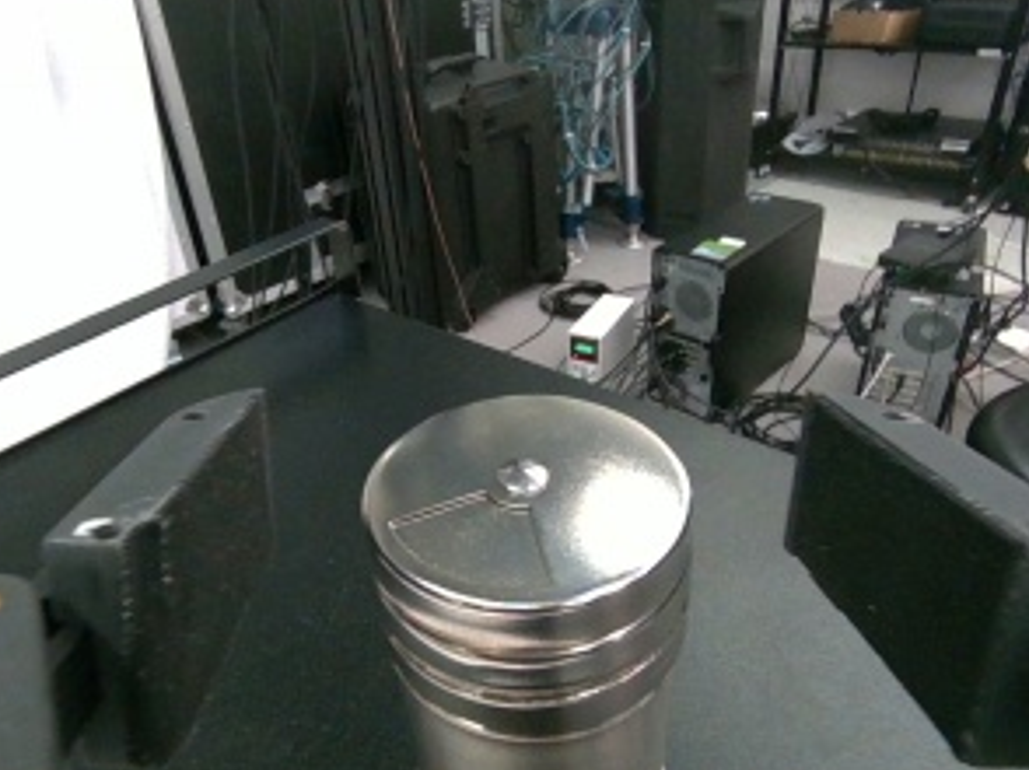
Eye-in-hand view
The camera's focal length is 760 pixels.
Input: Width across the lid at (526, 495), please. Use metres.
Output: 0.04 meters
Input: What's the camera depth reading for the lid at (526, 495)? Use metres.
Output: 0.09 meters
